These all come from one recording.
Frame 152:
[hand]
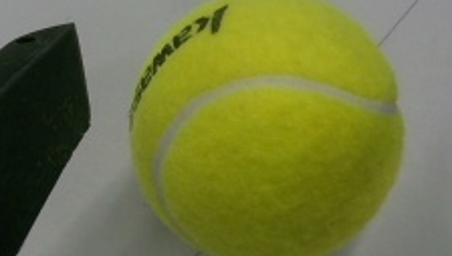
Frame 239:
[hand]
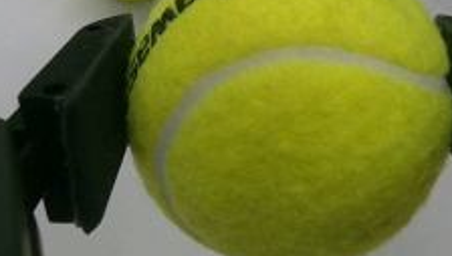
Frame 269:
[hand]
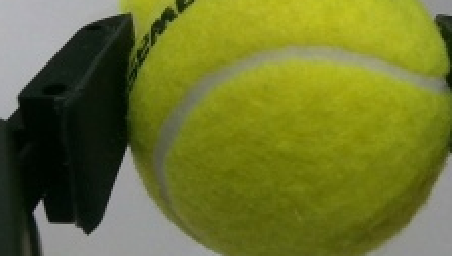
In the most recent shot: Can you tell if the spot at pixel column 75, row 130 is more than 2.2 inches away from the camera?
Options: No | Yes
Yes
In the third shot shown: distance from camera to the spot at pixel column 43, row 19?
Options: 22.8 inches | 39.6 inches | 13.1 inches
13.1 inches
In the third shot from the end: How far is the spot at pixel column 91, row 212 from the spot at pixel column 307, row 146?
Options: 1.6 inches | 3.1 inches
3.1 inches
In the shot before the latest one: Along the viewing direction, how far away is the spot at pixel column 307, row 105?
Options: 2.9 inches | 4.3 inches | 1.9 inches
2.9 inches
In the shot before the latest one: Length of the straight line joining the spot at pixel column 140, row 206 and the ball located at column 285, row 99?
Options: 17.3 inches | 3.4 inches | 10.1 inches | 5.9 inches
5.9 inches
